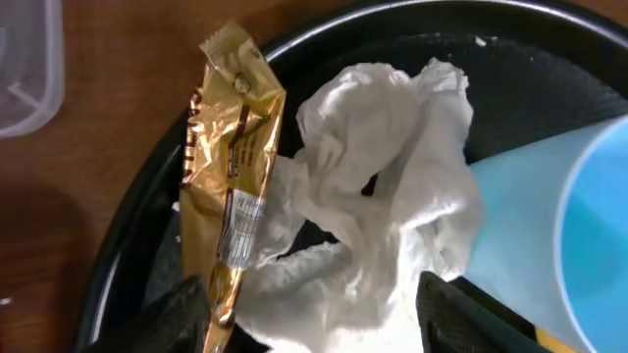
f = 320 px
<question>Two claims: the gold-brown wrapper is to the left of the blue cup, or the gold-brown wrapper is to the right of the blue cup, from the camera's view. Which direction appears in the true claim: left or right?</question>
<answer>left</answer>
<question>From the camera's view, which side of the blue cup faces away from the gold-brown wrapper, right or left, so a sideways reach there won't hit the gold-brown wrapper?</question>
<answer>right</answer>
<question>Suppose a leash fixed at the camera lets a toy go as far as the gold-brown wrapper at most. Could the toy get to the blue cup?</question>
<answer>yes</answer>
